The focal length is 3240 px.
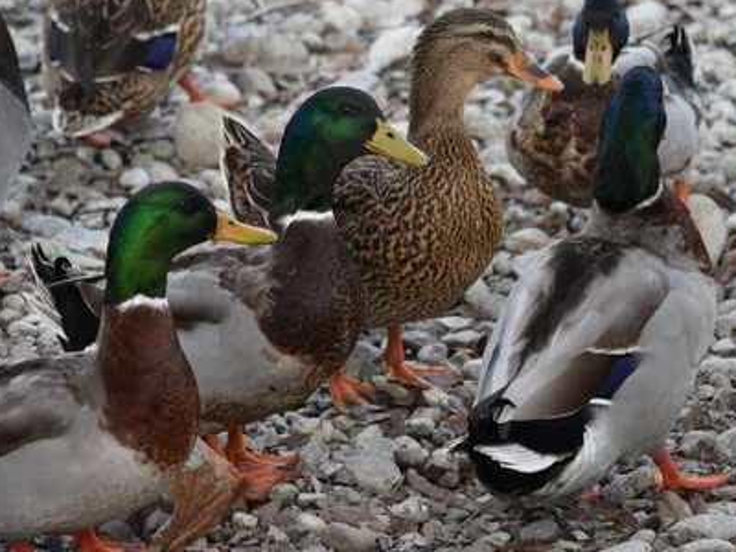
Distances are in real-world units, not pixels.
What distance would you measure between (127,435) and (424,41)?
3.43 m

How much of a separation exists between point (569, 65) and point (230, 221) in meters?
4.30

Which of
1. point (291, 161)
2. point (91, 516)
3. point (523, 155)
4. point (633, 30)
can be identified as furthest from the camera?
point (633, 30)

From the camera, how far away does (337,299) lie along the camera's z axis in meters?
9.48

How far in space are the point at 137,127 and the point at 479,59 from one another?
3645mm

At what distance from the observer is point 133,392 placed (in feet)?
27.0

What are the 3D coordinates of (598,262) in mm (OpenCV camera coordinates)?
(660, -39, 9247)

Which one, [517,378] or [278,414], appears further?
[278,414]

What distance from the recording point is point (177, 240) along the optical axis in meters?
8.53

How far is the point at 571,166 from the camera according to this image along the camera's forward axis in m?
12.4

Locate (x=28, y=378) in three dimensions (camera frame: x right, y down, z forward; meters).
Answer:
(-0.88, 0.27, 8.43)

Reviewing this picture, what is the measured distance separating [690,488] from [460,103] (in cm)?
213

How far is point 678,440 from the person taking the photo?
10333 millimetres

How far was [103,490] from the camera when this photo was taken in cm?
820

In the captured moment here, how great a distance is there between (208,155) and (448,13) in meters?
2.74

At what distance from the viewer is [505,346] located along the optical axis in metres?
8.90

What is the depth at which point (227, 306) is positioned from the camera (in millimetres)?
9354

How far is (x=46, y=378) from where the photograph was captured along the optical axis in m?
8.43

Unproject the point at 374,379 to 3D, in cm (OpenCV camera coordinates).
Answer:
(2, 36, 1111)

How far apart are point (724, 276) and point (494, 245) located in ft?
5.63

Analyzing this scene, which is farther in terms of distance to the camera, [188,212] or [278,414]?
[278,414]

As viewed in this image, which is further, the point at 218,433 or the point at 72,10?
the point at 72,10

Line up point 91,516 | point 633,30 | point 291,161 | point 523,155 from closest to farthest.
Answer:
point 91,516 → point 291,161 → point 523,155 → point 633,30
